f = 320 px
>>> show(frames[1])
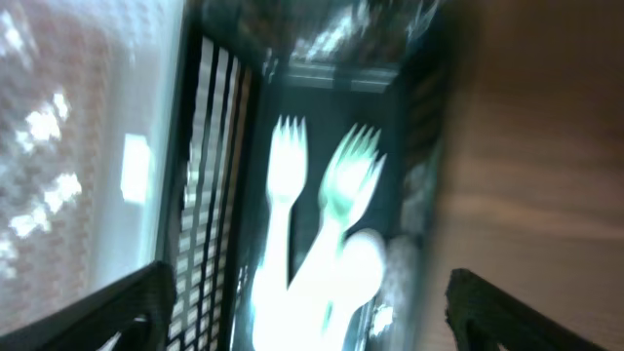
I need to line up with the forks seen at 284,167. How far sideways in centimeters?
The arm's lateral step to align the jaws with the forks seen at 284,167 is 1.9 cm left.
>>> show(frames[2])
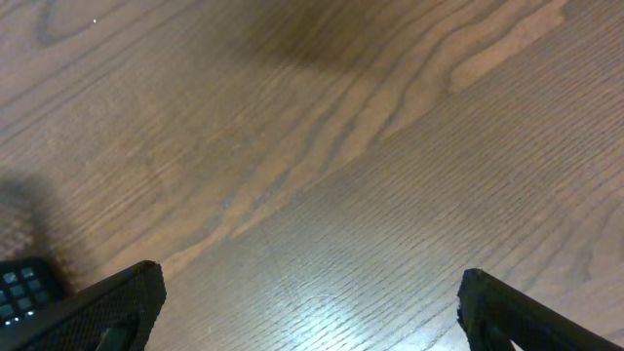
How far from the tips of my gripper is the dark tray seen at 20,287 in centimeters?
The distance from the fingertips to the dark tray seen at 20,287 is 29.9 cm.
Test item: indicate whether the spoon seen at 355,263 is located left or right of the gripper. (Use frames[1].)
Relative to the end effector, the spoon seen at 355,263 falls on the right.
